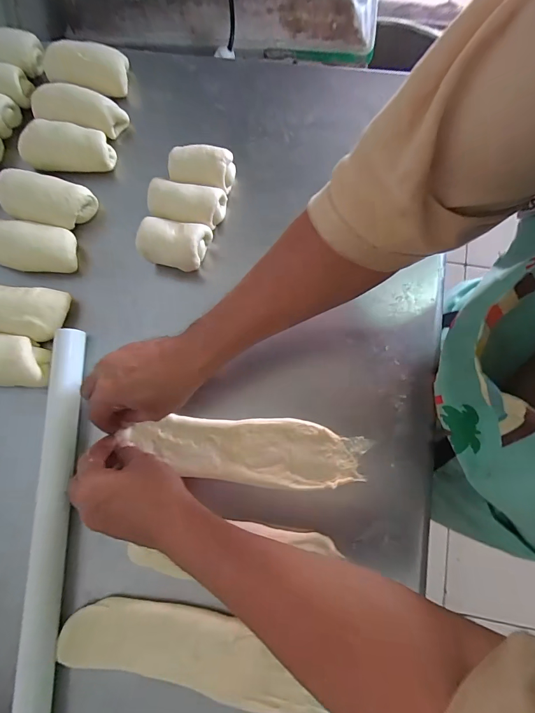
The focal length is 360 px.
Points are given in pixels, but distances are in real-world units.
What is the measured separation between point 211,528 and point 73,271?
1.159ft

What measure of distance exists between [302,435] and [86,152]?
0.440 m

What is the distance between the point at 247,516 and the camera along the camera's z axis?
49.0 cm

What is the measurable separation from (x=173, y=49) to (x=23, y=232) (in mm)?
520

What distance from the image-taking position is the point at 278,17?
601mm

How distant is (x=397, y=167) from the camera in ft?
0.697

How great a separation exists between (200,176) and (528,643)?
1.609 feet

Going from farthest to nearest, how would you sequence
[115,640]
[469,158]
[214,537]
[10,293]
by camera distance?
[10,293], [115,640], [214,537], [469,158]

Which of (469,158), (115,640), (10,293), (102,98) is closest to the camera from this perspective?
(469,158)

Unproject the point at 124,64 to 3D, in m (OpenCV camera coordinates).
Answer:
(-0.194, -0.396, 0.484)

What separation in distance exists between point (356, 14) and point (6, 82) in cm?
55.9

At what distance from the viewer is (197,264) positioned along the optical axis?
41.7 centimetres

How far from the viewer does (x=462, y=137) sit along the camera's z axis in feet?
0.636

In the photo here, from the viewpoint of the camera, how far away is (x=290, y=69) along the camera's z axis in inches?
19.30

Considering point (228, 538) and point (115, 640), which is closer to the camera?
point (228, 538)

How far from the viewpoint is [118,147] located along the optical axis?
1.579 ft

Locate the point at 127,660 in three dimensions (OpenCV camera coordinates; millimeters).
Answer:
(-137, 296, 346)

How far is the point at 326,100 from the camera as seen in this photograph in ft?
1.558

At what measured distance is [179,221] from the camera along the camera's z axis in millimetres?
423

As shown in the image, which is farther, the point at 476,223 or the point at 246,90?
the point at 246,90

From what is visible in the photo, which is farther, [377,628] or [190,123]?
[190,123]

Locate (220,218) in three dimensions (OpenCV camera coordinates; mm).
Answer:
(-58, -170, 437)

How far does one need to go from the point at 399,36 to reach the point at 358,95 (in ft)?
2.375
